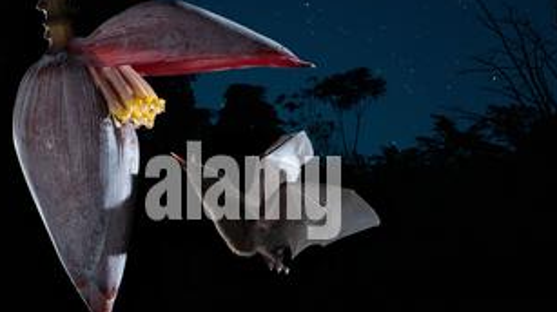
The vector from point (28,102) to the bat in flight near (282,200) has a length of 16.7 centimetres.
By my estimate, the bat in flight near (282,200) is 82.4 centimetres from the camera.
The camera sees point (28,102) at a depth of 82.2 centimetres.
The z-distance from the camera to point (37,111) is 81.9 centimetres.
Seen from the camera, point (349,202) lies at a depth of 82.1 centimetres.
Point (124,84) lies at roughly 82.2 centimetres from the camera.
The distance from point (349,202) to point (37,111) is 19.9 centimetres.
